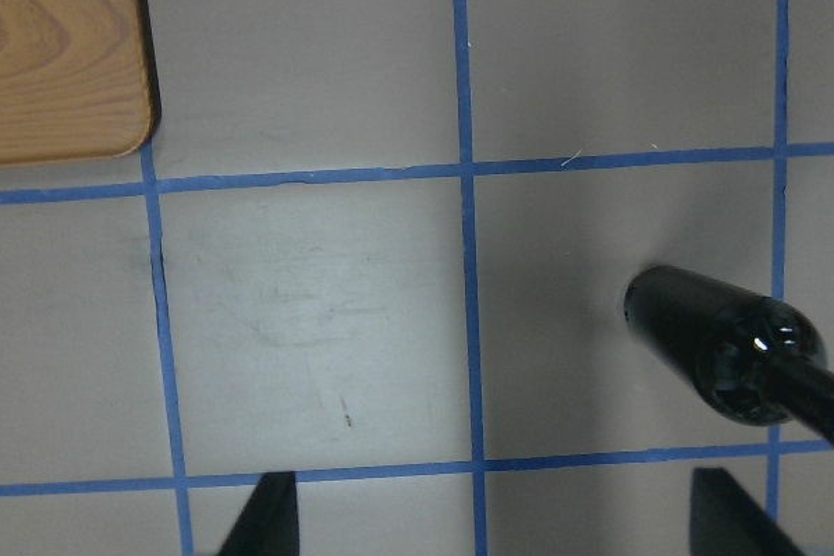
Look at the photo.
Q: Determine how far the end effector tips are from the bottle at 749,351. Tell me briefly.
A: The bottle at 749,351 is located 0.229 meters from the end effector's fingertips.
